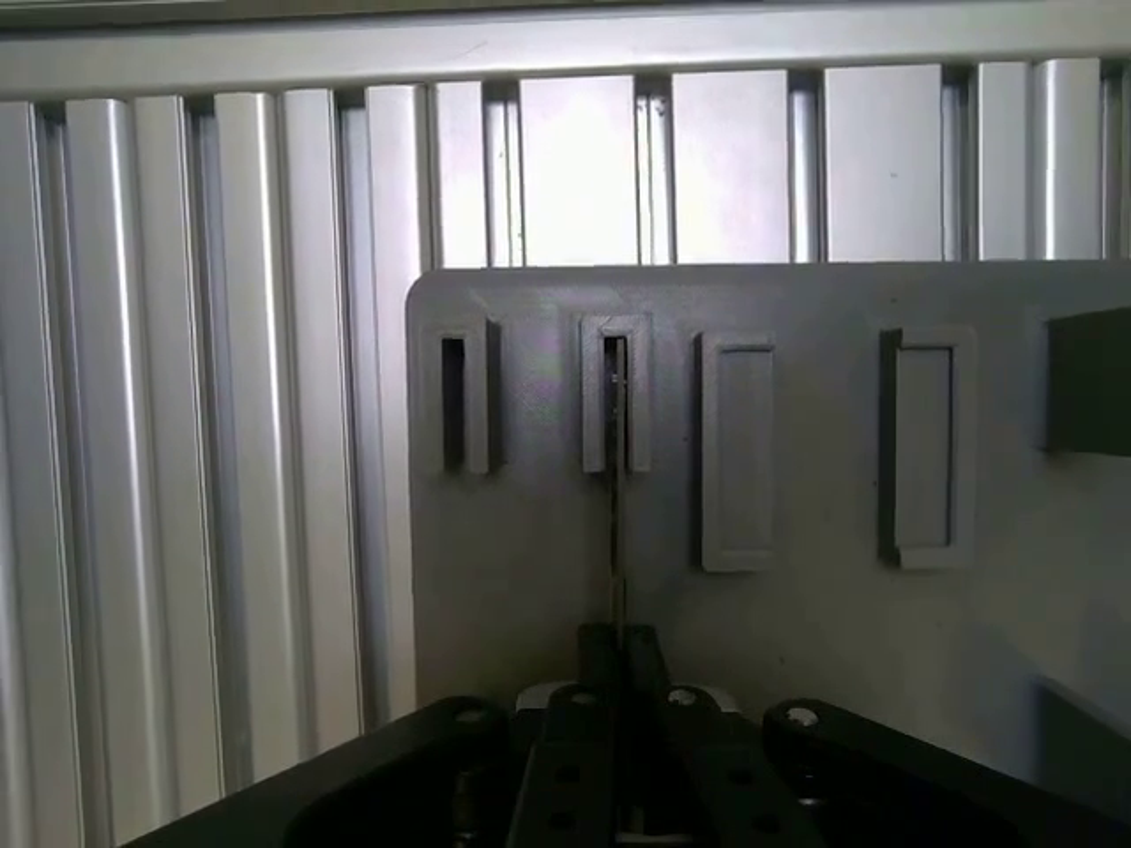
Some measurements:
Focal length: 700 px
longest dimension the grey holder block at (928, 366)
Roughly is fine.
I make the grey holder block at (928, 366) about 6cm.
